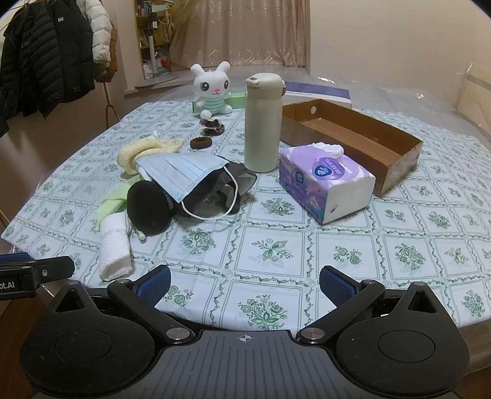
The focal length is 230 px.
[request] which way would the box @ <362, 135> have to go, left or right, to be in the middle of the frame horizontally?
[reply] Left
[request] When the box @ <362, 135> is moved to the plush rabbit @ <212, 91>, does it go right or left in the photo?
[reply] Left
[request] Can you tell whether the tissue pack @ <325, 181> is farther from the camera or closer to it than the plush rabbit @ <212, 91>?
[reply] Closer
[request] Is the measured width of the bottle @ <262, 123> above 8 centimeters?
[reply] No
